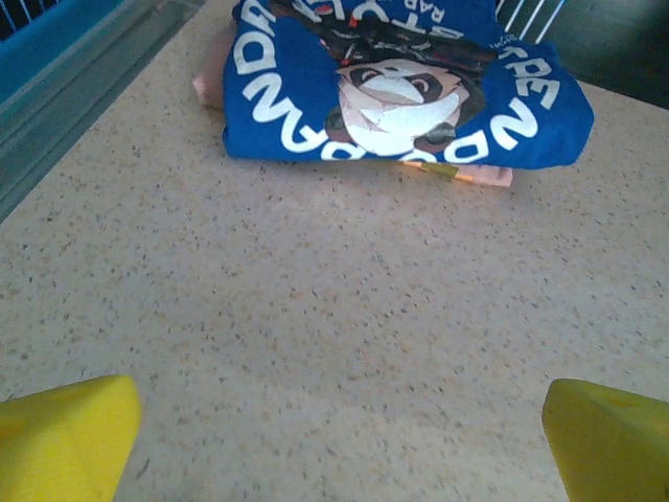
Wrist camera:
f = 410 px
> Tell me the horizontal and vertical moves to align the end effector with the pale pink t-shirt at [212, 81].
Left 9.1 cm, up 5.0 cm
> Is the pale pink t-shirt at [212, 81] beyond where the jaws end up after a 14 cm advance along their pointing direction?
Yes
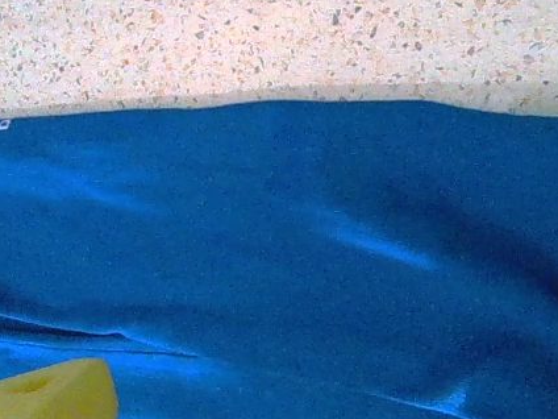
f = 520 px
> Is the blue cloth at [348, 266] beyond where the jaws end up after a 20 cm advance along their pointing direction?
No
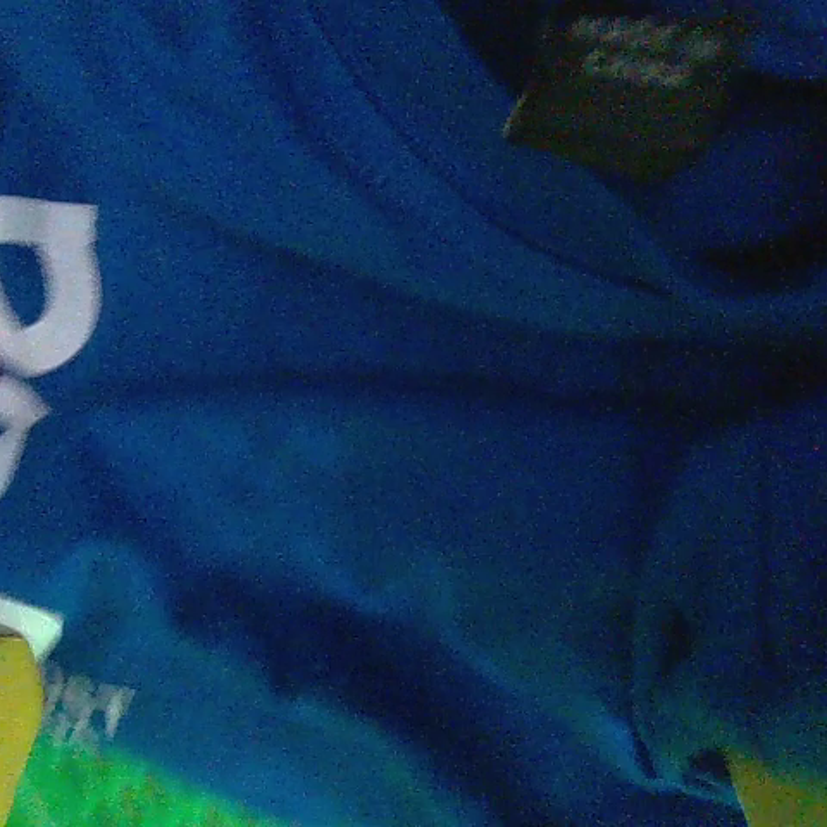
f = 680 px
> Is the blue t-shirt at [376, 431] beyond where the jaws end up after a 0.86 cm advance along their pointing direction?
Yes
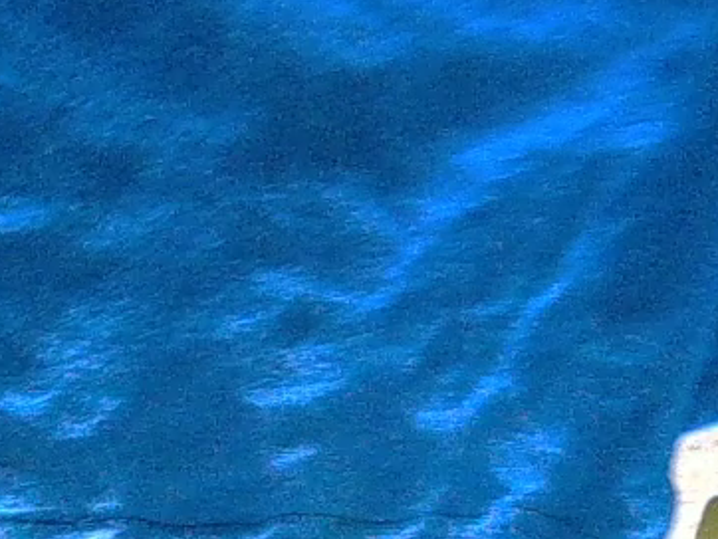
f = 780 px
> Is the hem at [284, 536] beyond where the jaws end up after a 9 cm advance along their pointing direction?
No
